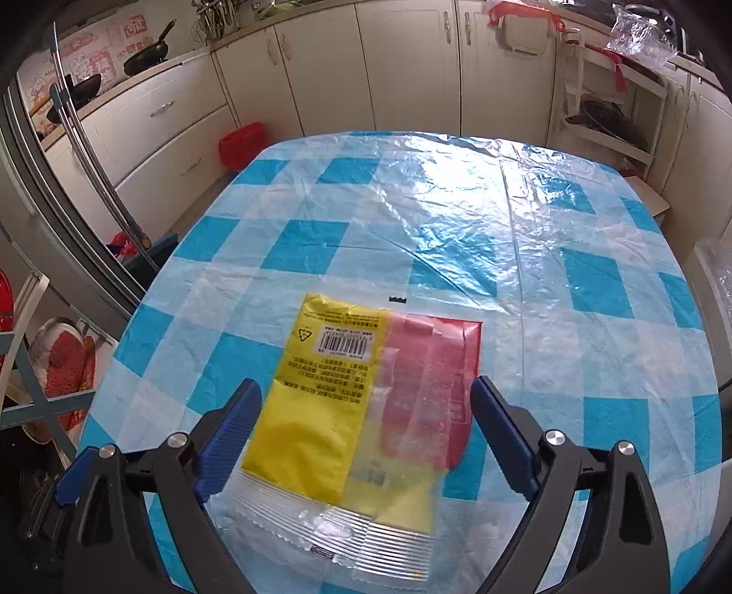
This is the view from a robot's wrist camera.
nearer of the point at (476, 99) and the point at (261, 456)	The point at (261, 456)
the point at (476, 99) → the point at (261, 456) length	46.7 inches
line length the point at (518, 98) to the point at (538, 119)	4.6 inches
the point at (425, 98) compared to the point at (458, 305), nearer	The point at (458, 305)
the point at (589, 261) range from camera	6.2 inches
